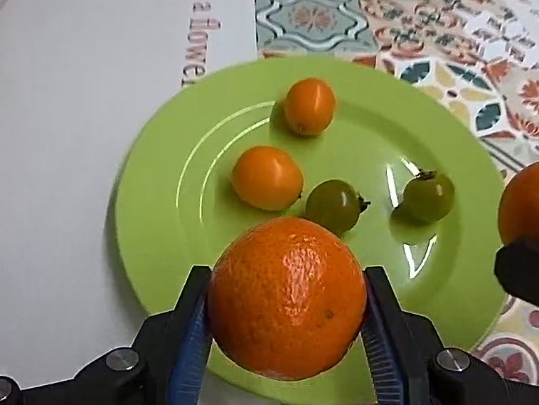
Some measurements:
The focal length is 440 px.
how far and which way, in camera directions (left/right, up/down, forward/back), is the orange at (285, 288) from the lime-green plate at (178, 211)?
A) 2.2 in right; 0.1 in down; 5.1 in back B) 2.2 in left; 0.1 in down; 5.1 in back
A
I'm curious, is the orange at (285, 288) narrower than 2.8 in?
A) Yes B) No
A
